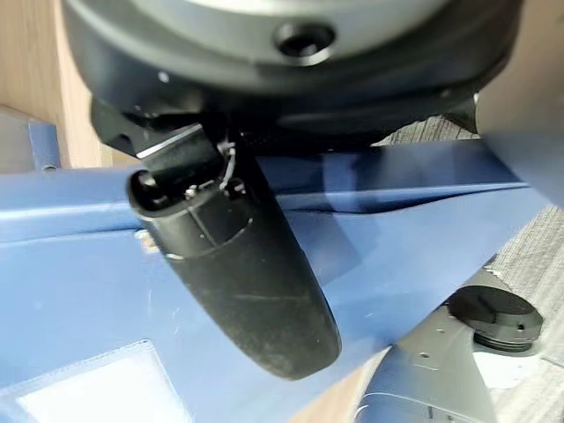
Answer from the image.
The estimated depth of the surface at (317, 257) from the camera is 10.4 cm.
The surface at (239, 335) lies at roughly 7.4 cm from the camera.
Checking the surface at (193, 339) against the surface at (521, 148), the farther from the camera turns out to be the surface at (193, 339).
